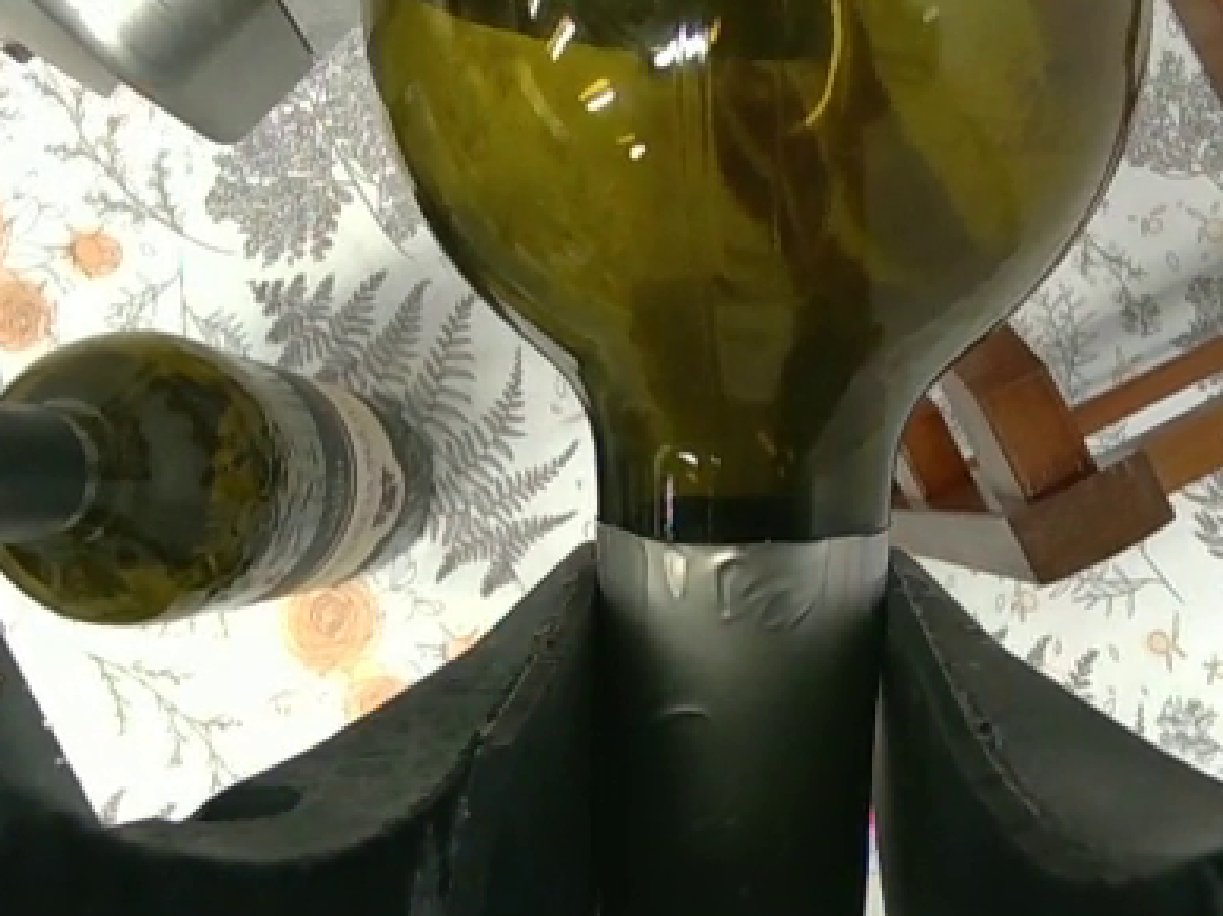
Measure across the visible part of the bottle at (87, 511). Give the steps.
True span ≈ 6.5 cm
Opposite edges: (60, 350), (106, 624)
Span in the image = √((106 − 60)² + (624 − 350)²) = 278 px
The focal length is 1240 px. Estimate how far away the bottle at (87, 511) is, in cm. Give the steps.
Distance = focal length × true span ÷ span in the image = 1240 × 6.5 ÷ 278 = 29.0 cm
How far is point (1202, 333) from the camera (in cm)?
50.9
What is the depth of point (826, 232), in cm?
10.1
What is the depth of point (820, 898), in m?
0.120
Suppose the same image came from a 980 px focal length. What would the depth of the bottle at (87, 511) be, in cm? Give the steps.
Distance = focal length × true span ÷ span in the image = 980 × 6.5 ÷ 278 = 22.9 cm
